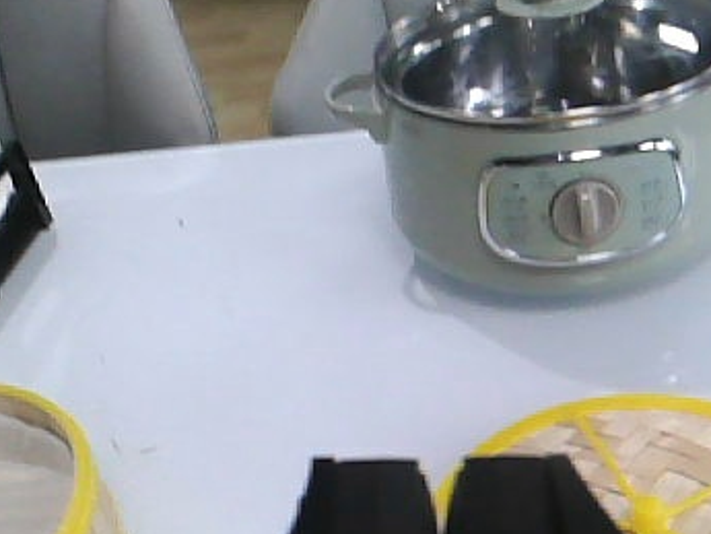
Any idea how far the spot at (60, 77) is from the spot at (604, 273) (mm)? 671
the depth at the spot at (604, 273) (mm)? 606
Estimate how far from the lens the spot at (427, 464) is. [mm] 554
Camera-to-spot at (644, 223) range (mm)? 585
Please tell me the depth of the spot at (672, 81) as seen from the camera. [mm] 648
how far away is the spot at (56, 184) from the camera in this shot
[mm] 920
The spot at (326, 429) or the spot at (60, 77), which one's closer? spot at (326, 429)
